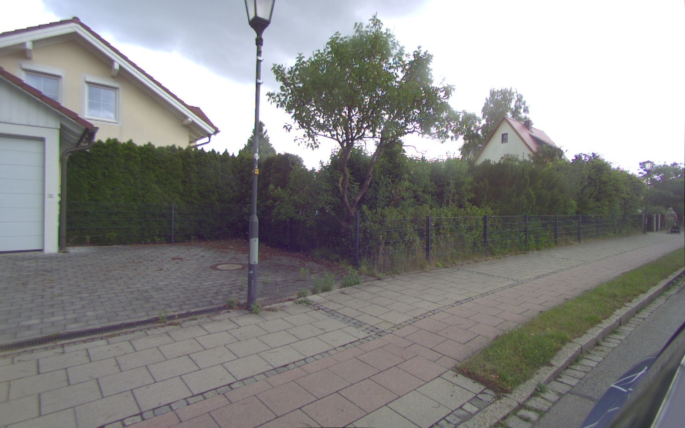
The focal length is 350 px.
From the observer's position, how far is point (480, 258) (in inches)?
348

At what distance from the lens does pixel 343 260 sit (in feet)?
24.5

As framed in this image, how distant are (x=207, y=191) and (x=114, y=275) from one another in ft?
16.8

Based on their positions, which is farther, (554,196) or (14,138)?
(554,196)

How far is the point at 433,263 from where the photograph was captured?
7.69 m

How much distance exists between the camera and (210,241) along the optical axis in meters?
10.6

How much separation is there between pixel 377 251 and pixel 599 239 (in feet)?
40.8

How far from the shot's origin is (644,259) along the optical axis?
9708 mm

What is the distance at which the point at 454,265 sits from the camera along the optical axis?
7942mm

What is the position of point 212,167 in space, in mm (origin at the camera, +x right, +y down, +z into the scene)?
(-3870, -1270, 10966)

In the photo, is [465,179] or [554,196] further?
[554,196]

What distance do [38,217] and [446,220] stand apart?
29.9ft

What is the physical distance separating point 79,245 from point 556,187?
15.1m

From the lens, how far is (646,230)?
69.2 ft

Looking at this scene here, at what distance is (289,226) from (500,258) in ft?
18.0

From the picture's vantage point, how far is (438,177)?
10.6m

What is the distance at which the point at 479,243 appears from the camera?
358 inches

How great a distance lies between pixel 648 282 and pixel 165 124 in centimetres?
1597

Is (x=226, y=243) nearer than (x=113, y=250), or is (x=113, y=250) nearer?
(x=113, y=250)

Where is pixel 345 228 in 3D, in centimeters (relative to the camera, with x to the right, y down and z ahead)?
(19, 42, 848)

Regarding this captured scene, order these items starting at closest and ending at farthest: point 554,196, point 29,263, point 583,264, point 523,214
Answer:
point 29,263 < point 583,264 < point 523,214 < point 554,196

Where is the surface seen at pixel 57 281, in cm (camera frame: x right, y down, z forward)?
(-429, 106, 542)

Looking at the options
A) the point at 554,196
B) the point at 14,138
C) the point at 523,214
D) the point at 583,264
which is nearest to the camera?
the point at 14,138
